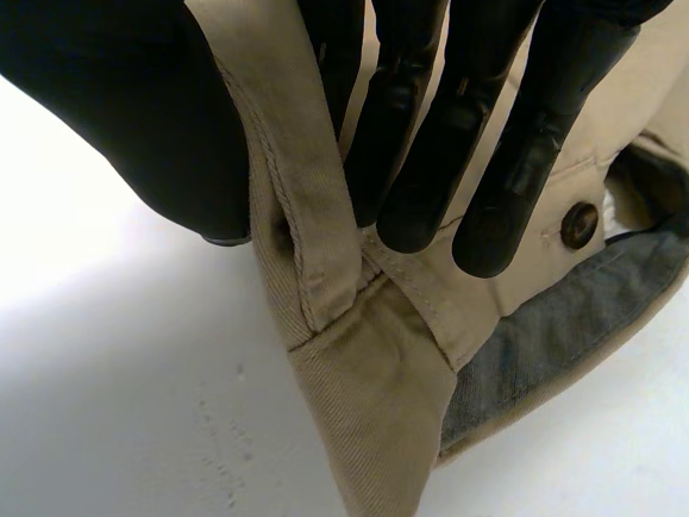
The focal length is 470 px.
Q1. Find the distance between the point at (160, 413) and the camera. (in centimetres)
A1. The point at (160, 413) is at a depth of 19.1 centimetres.

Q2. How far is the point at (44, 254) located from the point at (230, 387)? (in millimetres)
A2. Measured in 3D, the distance from the point at (44, 254) to the point at (230, 387) is 101 millimetres.

